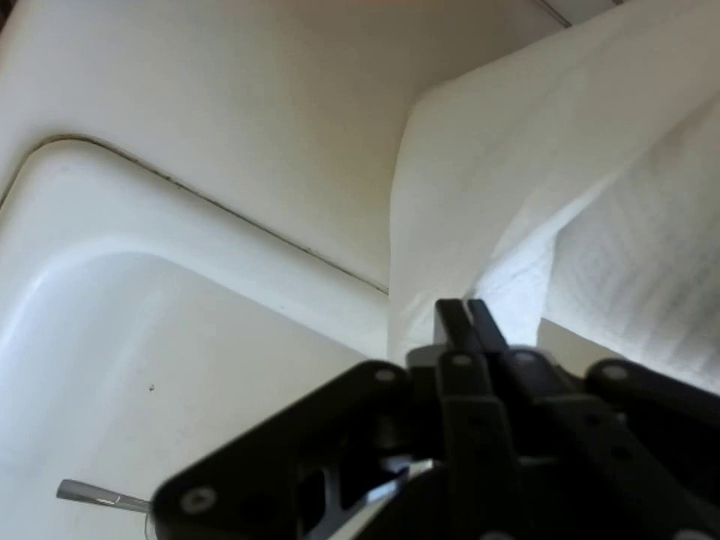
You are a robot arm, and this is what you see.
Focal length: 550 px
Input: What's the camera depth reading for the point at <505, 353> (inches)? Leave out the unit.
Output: 5.3
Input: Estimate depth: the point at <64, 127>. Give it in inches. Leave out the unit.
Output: 13.2
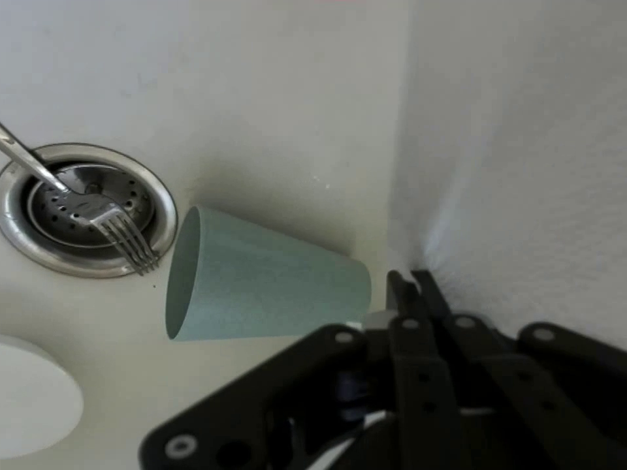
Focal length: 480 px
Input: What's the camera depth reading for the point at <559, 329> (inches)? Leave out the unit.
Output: 4.6
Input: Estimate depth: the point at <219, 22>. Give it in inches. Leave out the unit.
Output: 10.3
